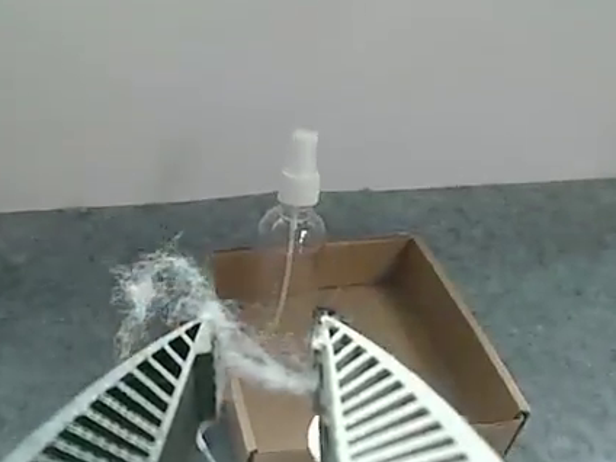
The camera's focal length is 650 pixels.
Can you tell how far the surface at (5, 13) is from the camera in centimetres? A rough figure will do.
=> about 42cm
Let me know the depth of the surface at (177, 156). (Unit: centimetres) A rough figure will do.
=> about 51cm
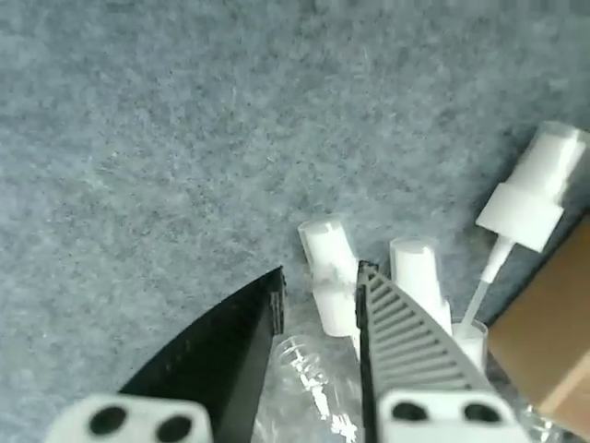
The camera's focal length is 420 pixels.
Can you tell how far the surface at (470, 314) is from the camera in centimetres? A rough figure will do.
=> about 17cm
Let me know the depth of the surface at (395, 353). (Unit: centimetres) A rough figure will do.
=> about 9cm
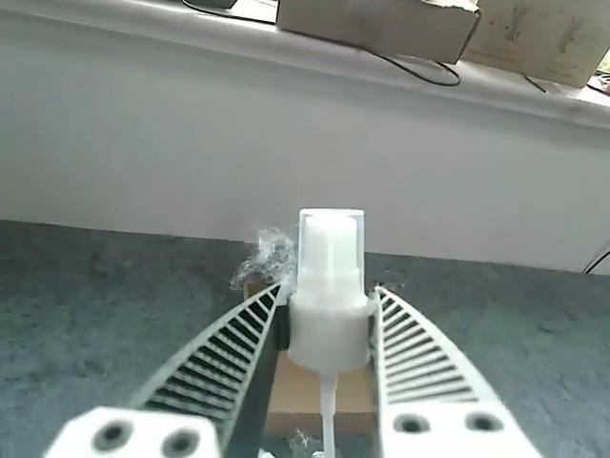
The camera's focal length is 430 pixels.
Can you tell how far the surface at (462, 16) is from the camera in centimetres? A rough figure will do.
=> about 41cm
Let me know the depth of the surface at (436, 250). (Unit: centimetres) A rough figure will do.
=> about 63cm
